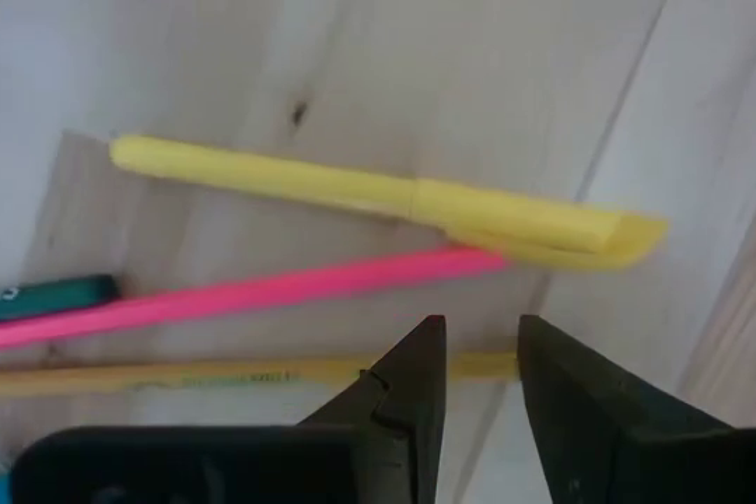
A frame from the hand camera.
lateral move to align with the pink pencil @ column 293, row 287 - left: 49 mm
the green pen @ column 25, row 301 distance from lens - 118 mm
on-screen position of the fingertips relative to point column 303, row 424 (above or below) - above
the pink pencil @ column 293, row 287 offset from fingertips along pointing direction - 13 mm
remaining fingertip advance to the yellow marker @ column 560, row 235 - 11 mm
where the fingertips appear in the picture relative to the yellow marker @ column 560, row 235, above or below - below
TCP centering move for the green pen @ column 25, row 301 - left: 119 mm, up: 3 mm
